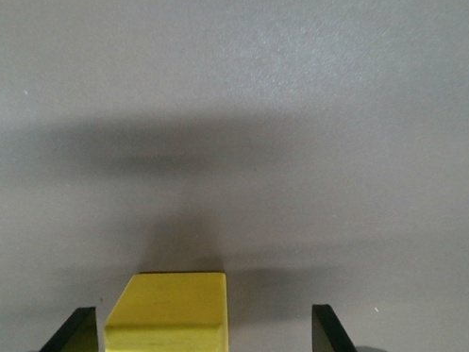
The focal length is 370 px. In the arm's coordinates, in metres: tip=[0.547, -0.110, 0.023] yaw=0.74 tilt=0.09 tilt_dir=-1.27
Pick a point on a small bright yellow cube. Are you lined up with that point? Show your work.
Small bright yellow cube: at (170, 337)
Where the gripper would land: (204, 312)
Offset right in the picture ≈ -0.012 m
Offset up in the picture ≈ 0.000 m
Picture right, in the arm's axes = (cos(yaw), sin(yaw)) = (cos(0.74), sin(0.74)) = (0.738, 0.674)
Picture up, in the arm's axes = (-sin(yaw), cos(yaw)) = (-0.674, 0.738)
Move = offset right * picture right + offset up * picture up = -0.012 * (0.738, 0.674) + 0.000 * (-0.674, 0.738) = (-0.009, -0.008) m
Target = tip + move = (0.547, -0.110) + (-0.009, -0.008) = (0.538, -0.118) m
Distance to move = sqrt((-0.009)^2 + (-0.008)^2) = 0.012 m
Lined up (within 0.02 m)? 0.012 < 0.02, so yes
